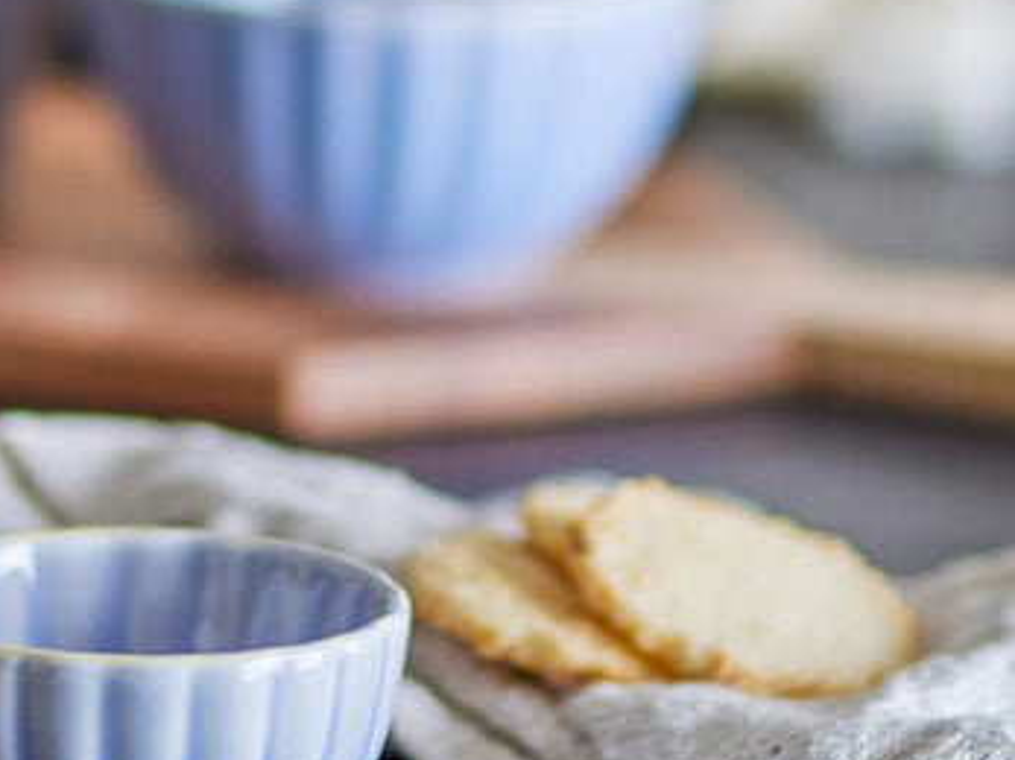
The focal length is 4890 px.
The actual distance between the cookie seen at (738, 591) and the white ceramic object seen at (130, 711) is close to 12.7 cm.
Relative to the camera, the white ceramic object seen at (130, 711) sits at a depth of 67.9 cm.
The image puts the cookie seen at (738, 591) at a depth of 76.5 cm.
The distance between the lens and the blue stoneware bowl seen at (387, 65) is 94.9 cm.
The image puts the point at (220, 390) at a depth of 94.0 cm.
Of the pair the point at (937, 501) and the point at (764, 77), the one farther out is the point at (764, 77).
